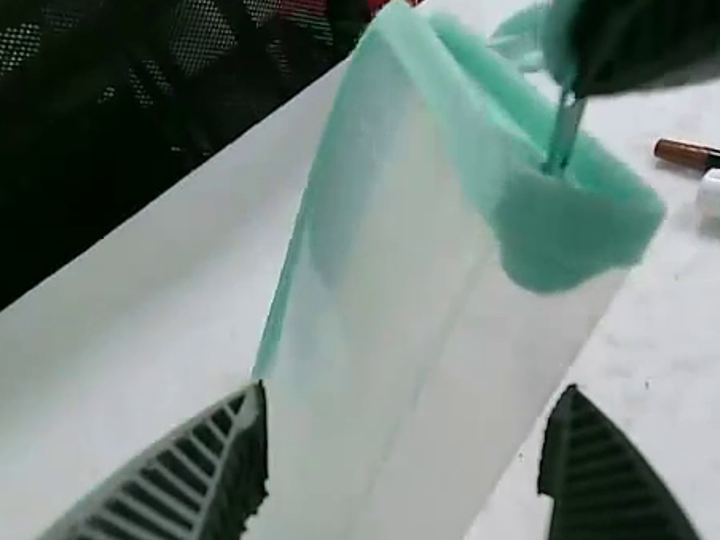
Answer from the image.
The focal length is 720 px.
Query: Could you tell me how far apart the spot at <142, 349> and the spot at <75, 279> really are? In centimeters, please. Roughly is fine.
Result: around 10 cm
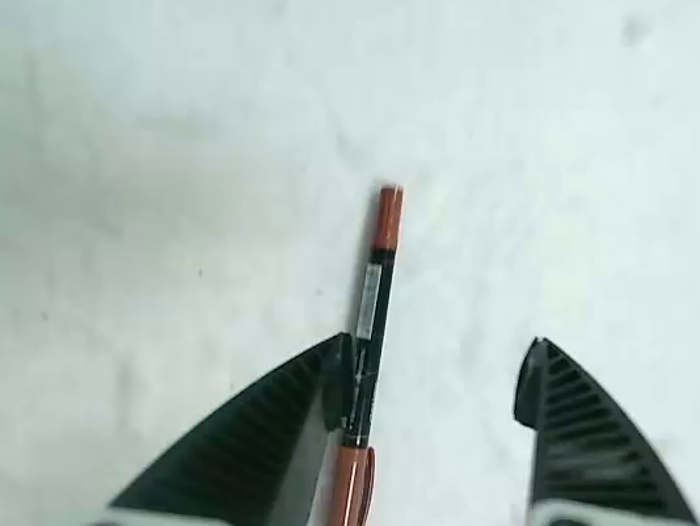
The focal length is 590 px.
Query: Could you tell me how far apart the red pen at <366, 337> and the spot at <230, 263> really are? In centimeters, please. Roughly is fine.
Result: around 6 cm
